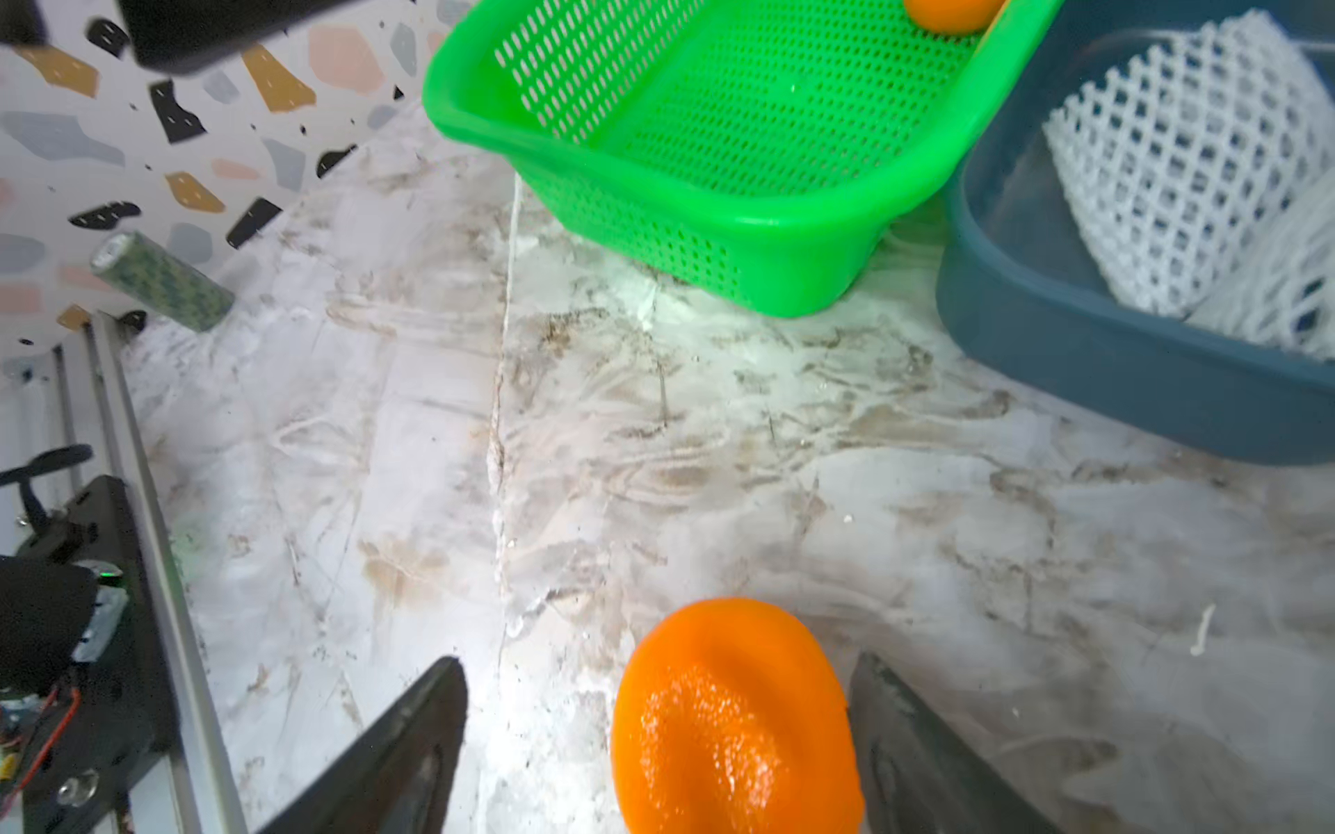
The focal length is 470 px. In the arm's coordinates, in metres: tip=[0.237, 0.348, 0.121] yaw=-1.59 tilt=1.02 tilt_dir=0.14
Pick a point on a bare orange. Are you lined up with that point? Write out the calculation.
Bare orange: at (736, 721)
Going straight down, the gripper lands at: (704, 691)
Error right in the image ≈ 0.009 m
Error up in the image ≈ -0.007 m
Image right, in the arm's axes = (cos(yaw), sin(yaw)) = (cos(-1.59), sin(-1.59)) = (-0.019, -1.000)
Image up, in the arm's axes = (-sin(yaw), cos(yaw)) = (1.000, -0.019)
Move = error right * image right + error up * image up = 0.009 * (-0.019, -1.000) + (-0.007) * (1.000, -0.019) = (-0.007, -0.009) m
Target = tip + move = (0.237, 0.348) + (-0.007, -0.009) = (0.230, 0.339) m
Length of the move = sqrt((-0.007)^2 + (-0.009)^2) = 0.011 m
Lined up (within 0.02 m)? 0.011 < 0.02, so yes
